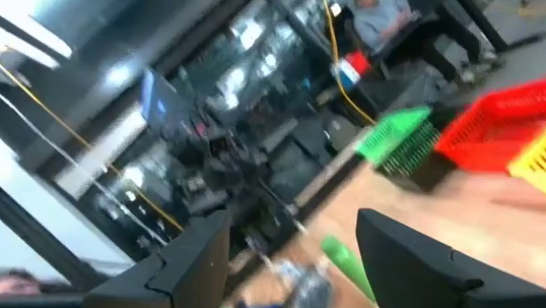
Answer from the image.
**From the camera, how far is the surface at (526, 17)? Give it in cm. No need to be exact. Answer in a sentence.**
From the lens, the surface at (526, 17) is about 329 centimetres away.

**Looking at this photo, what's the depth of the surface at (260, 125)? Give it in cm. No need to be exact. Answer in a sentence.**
Looking through the camera, the surface at (260, 125) is about 368 centimetres away.

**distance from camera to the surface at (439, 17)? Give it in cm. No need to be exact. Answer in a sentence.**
The depth at the surface at (439, 17) is 321 centimetres.

